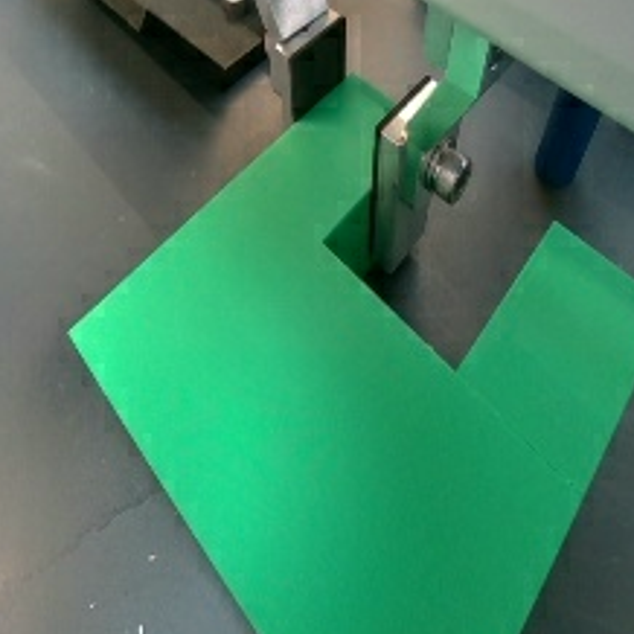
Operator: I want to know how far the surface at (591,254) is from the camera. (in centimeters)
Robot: Somewhere near 11.0 cm.
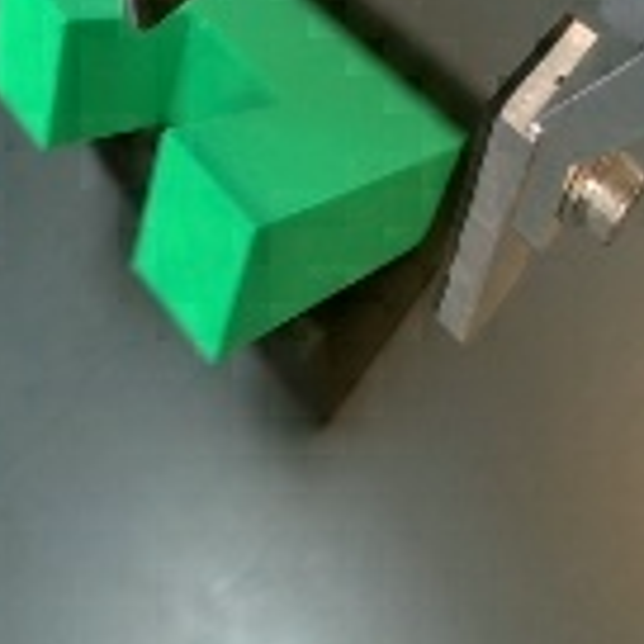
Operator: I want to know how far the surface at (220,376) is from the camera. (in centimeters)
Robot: Somewhere near 24.9 cm.
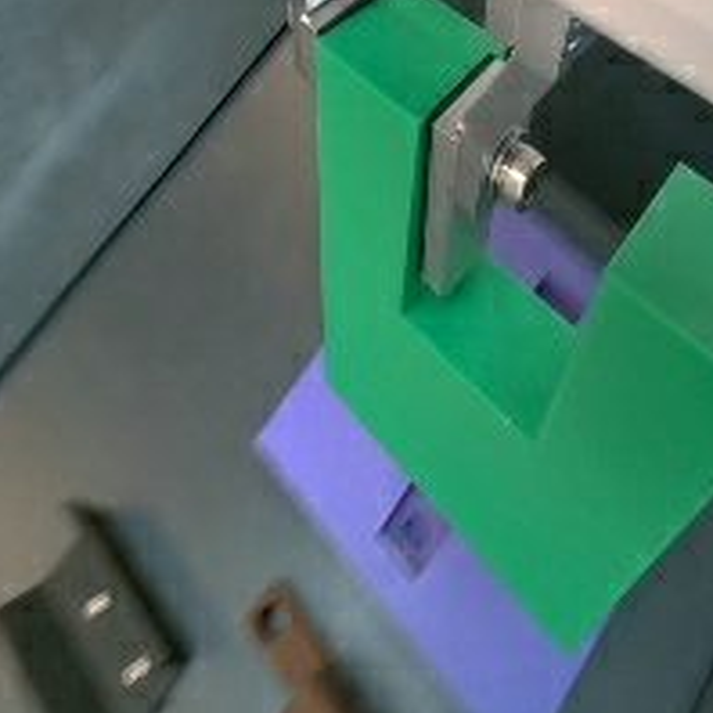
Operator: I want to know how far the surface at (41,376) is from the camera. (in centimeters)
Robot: Somewhere near 50.7 cm.
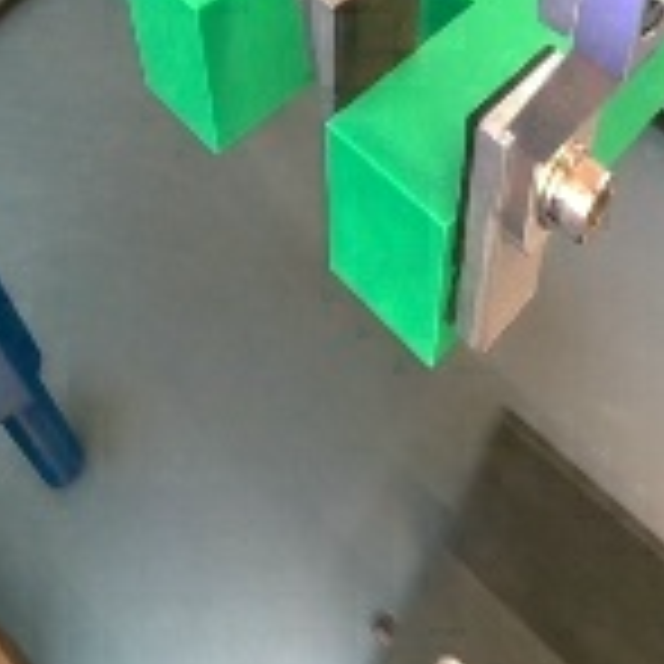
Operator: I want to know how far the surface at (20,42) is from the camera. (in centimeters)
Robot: Somewhere near 33.6 cm.
